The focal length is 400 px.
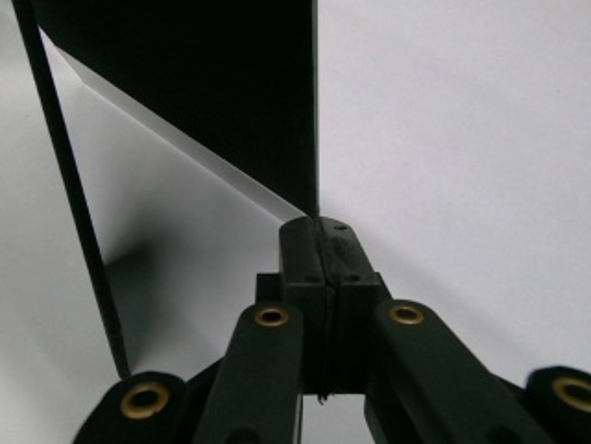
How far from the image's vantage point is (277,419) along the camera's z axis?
0.164 ft

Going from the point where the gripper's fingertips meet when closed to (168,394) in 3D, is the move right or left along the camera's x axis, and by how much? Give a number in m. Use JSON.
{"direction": "left", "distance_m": 0.022}

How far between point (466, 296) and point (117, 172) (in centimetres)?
16.5

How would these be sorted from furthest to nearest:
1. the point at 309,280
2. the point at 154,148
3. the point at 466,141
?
1. the point at 466,141
2. the point at 154,148
3. the point at 309,280

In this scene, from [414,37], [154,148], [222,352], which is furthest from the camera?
[414,37]

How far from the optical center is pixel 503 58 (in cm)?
25.8

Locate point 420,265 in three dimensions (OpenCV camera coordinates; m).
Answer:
(0.054, 0.019, 0.176)

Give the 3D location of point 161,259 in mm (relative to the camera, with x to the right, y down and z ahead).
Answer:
(-56, 16, 165)

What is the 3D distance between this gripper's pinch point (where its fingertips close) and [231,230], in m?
0.070

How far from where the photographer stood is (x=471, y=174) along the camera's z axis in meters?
0.206

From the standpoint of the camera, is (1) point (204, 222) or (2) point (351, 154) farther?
(2) point (351, 154)

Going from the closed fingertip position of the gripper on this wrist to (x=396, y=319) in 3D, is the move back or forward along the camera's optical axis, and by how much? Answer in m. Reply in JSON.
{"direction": "back", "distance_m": 0.041}

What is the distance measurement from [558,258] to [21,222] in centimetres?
23.8

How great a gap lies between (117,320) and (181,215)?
5.2 cm

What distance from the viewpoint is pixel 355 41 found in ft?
0.828

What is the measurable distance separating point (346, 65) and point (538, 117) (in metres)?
0.113

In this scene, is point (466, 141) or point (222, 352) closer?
point (222, 352)

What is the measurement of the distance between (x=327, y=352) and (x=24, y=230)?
150 millimetres

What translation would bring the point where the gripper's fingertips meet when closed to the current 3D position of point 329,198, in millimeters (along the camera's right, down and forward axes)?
(12, -17, 77)

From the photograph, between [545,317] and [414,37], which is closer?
[545,317]

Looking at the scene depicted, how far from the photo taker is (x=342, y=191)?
7.56 inches

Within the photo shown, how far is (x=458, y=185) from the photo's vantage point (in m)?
0.201

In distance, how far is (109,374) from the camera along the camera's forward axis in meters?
0.140

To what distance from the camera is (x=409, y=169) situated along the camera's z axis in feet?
0.667

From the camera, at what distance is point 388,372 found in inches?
2.61

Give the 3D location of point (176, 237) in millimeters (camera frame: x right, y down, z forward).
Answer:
(-51, 7, 171)

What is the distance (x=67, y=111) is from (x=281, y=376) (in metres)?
0.200
